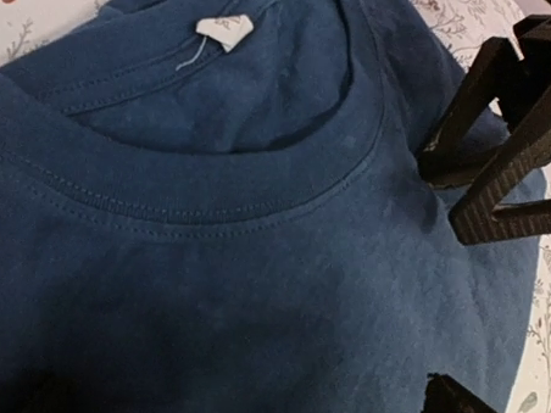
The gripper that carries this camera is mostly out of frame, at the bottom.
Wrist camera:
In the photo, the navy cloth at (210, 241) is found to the left of the gripper.
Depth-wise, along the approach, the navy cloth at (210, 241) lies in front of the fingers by 1.5 in.
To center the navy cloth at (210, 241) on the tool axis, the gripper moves 0.4 in to the left and 0.9 in up.
